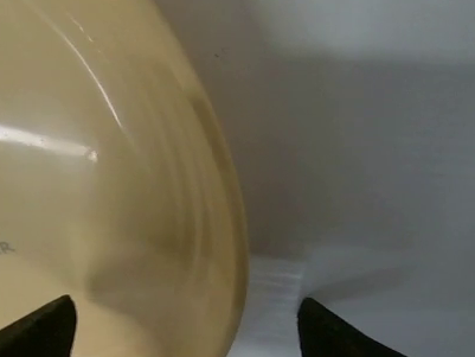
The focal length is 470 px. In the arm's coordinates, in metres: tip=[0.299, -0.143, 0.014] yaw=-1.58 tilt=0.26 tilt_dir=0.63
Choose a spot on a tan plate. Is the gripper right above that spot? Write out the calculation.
Tan plate: pixel (20, 152)
Where the gripper would land: (185, 306)
Offset right in the picture ≈ -0.044 m
Offset up in the picture ≈ 0.050 m
Picture right, in the arm's axes = (cos(yaw), sin(yaw)) = (cos(-1.58), sin(-1.58)) = (-0.009, -1.000)
Picture up, in the arm's axes = (-sin(yaw), cos(yaw)) = (1.000, -0.009)
Move = offset right · picture right + offset up · picture up = -0.044 · (-0.009, -1.000) + 0.050 · (1.000, -0.009) = (0.050, 0.044) m
Target = tip + move = (0.299, -0.143) + (0.050, 0.044) = (0.349, -0.099) m
Distance to move = √(0.050² + 0.044²) = 0.067 m
Lined up (within 0.02 m)? 0.067 ≥ 0.02, so no
